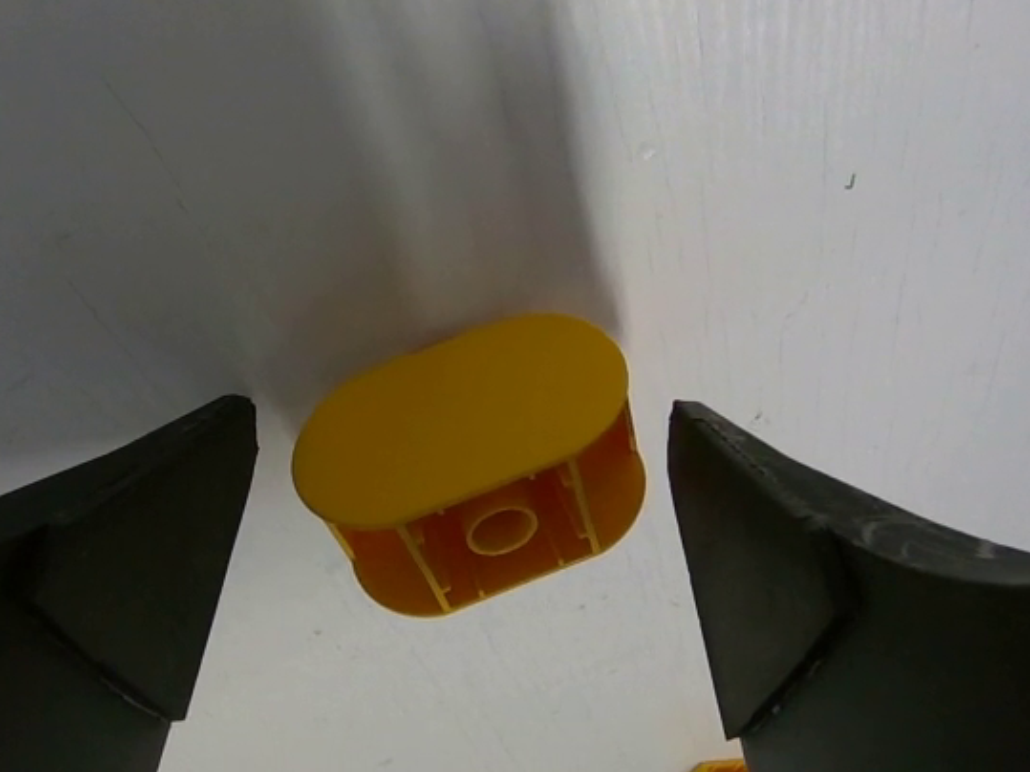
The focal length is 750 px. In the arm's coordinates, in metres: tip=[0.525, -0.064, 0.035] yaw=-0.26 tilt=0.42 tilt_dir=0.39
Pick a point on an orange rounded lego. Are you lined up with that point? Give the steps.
Orange rounded lego: at (471, 461)
Where the gripper would land: (457, 416)
Error right in the image ≈ -0.003 m
Error up in the image ≈ 0.008 m (as if seen from straight overhead; perspective puts the point's pixel below the landing spot)
Image right, in the arm's axes = (cos(yaw), sin(yaw)) = (cos(-0.26), sin(-0.26)) = (0.966, -0.257)
Image up, in the arm's axes = (-sin(yaw), cos(yaw)) = (0.257, 0.966)
Move = error right × image right + error up × image up = -0.003 × (0.966, -0.257) + 0.008 × (0.257, 0.966) = (-0.001, 0.008) m
Goal = tip + move = (0.525, -0.064) + (-0.001, 0.008) = (0.524, -0.056) m
Distance to move = √((-0.001)² + 0.008²) = 0.008 m
Lined up (within 0.02 m)? 0.008 < 0.02, so yes
